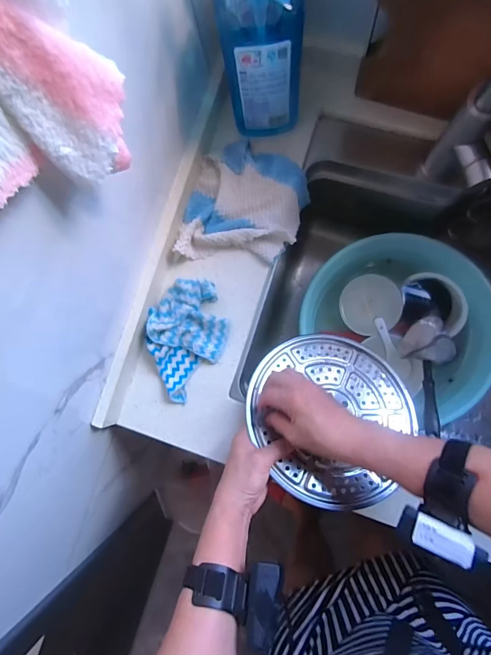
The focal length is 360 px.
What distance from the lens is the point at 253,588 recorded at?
35.7 cm

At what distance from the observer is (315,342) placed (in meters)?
0.537

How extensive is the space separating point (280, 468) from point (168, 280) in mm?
305

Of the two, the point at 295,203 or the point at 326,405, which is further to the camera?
the point at 295,203

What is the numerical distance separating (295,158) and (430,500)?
18.71 inches

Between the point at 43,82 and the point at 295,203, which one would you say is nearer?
the point at 43,82

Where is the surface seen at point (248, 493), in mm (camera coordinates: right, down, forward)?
(4, 190, 412)

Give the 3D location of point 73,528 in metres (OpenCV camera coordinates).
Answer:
(-0.254, 0.296, 0.529)

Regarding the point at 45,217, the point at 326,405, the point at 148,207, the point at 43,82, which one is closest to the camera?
the point at 43,82

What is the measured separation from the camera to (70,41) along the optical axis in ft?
0.751

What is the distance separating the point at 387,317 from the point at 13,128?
24.04 inches

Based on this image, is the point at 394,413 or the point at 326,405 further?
the point at 394,413

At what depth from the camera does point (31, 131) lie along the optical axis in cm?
23.6

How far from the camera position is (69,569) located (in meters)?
0.548

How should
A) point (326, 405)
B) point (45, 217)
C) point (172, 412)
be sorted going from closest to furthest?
point (45, 217), point (326, 405), point (172, 412)

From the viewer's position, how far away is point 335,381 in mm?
511

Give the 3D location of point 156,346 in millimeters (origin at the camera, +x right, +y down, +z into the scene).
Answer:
(-125, 27, 501)

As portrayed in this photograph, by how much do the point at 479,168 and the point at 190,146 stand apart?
37.6 centimetres

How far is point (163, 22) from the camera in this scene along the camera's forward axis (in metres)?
0.375

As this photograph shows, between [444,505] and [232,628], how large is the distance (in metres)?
0.233

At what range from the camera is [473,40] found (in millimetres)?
383

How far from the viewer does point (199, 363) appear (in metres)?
0.515

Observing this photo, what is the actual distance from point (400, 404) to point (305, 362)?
0.145 meters
